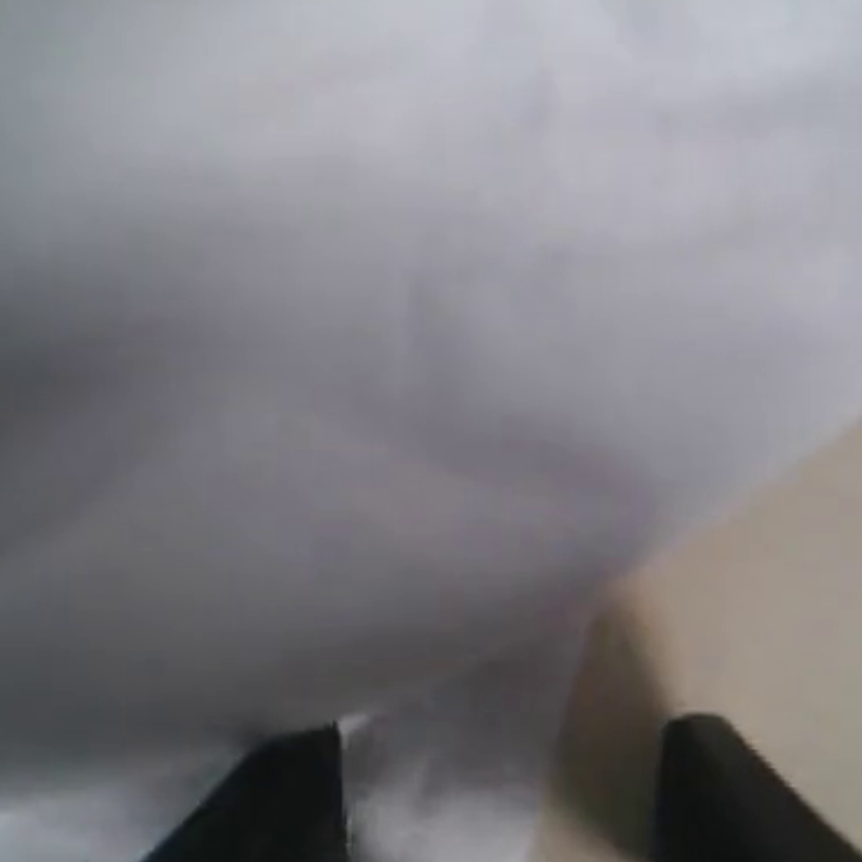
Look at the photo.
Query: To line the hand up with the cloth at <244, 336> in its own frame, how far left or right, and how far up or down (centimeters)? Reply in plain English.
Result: The sideways and vertical offset from the gripper's axis to the cloth at <244, 336> is 2.8 centimeters to the left and 4.6 centimeters up.
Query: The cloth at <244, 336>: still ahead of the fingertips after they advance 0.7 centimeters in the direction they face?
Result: Yes
